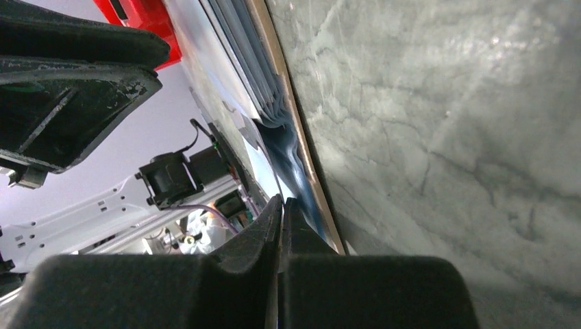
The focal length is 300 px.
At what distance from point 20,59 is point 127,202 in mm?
380

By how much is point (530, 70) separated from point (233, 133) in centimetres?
33.1

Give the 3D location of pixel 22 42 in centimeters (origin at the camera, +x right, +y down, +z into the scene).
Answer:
(-13.0, -5.7, 14.1)

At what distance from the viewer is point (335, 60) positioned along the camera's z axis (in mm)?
68

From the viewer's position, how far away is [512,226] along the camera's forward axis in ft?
0.147

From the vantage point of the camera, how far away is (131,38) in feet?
0.474

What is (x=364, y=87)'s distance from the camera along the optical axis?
6.2 centimetres

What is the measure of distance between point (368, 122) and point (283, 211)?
6.5cm

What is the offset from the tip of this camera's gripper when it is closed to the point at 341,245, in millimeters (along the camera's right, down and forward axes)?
(27, 19, -13)

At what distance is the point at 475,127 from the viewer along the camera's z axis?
0.139 ft

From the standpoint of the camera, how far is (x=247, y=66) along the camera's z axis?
3.73 inches

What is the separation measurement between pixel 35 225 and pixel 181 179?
20.2 cm

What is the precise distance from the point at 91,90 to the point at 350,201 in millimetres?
127

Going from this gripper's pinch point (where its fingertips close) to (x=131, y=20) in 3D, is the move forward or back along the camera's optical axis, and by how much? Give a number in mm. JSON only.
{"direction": "forward", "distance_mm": 211}

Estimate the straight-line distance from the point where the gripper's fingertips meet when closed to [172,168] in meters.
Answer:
0.400

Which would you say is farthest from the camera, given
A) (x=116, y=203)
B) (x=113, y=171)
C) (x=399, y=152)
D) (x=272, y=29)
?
(x=113, y=171)

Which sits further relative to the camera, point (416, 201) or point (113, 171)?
point (113, 171)

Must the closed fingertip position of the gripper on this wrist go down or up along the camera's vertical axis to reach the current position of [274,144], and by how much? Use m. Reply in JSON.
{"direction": "up", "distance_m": 0.027}

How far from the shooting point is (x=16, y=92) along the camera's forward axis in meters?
0.132

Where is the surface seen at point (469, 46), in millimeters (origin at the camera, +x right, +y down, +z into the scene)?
(22, -15, 37)

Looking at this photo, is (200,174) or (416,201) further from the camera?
(200,174)

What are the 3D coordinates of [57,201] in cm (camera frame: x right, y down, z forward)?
(-56.9, 9.3, 70.3)

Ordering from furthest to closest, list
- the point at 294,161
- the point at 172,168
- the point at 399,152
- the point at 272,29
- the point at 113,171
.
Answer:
the point at 113,171
the point at 172,168
the point at 294,161
the point at 272,29
the point at 399,152

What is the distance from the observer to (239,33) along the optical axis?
9.0cm

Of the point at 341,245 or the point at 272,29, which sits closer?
the point at 272,29

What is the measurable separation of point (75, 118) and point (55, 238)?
37.3 centimetres

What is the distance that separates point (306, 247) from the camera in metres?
0.082
